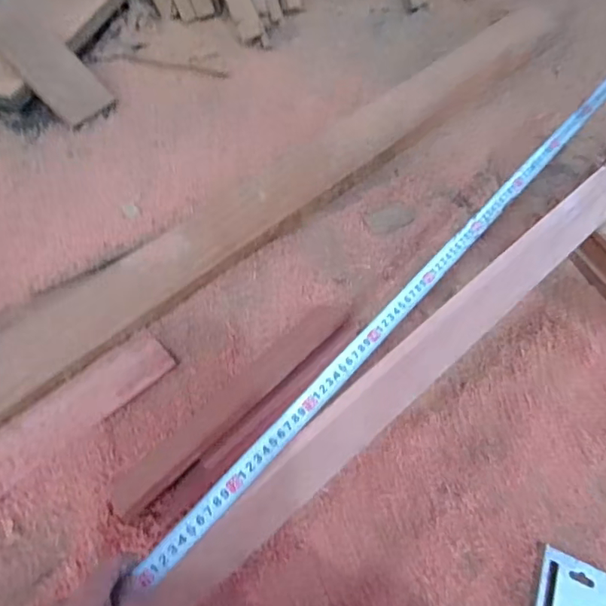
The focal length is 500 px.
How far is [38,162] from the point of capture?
0.91 m

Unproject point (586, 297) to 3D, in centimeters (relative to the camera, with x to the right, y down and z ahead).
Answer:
(44.9, -0.8, 80.2)

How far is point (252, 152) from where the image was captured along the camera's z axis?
91.6cm

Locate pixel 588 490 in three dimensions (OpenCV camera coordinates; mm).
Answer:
(372, 245, 661)

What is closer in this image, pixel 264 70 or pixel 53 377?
pixel 53 377

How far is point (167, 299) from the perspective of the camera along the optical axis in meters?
0.74

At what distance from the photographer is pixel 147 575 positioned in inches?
15.65

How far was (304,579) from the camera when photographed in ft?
1.93

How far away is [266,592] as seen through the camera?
0.58 m

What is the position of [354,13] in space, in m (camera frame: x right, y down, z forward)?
(0.120, -0.678, 1.185)

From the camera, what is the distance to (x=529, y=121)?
1.03 metres

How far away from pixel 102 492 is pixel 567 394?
63.9cm

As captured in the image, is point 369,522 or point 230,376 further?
point 230,376

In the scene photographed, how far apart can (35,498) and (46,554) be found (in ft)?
0.22

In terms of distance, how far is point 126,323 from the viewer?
71.6 centimetres

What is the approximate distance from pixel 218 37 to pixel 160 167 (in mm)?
411

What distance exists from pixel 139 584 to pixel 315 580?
0.27 metres

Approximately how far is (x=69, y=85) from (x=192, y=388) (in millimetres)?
653

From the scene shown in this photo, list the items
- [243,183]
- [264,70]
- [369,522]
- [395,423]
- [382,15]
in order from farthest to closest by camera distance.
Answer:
[382,15] → [264,70] → [243,183] → [395,423] → [369,522]

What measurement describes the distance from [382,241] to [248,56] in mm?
553

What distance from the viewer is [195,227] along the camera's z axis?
0.81m

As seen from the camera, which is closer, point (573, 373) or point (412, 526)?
point (412, 526)

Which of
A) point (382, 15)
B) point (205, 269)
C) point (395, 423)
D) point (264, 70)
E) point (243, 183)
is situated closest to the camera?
point (395, 423)
